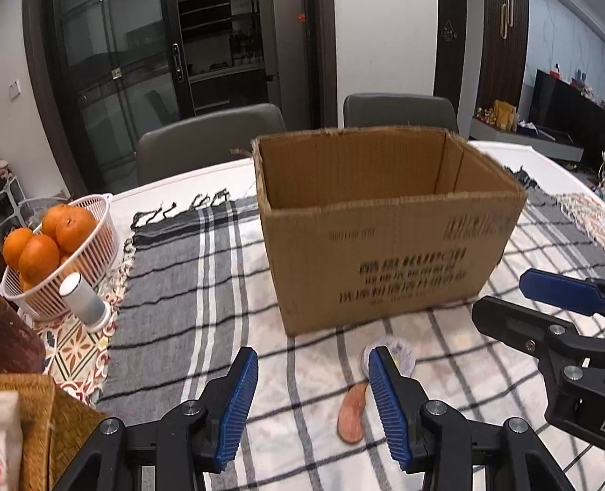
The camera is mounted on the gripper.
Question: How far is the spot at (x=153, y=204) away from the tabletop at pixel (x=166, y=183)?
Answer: around 9.2 cm

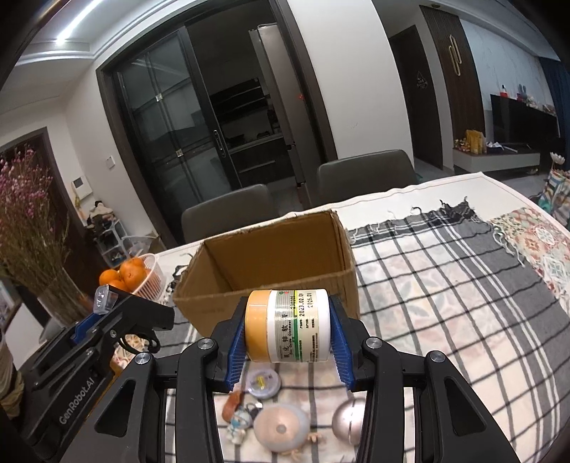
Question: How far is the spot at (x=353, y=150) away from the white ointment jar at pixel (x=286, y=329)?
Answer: around 150.5 cm

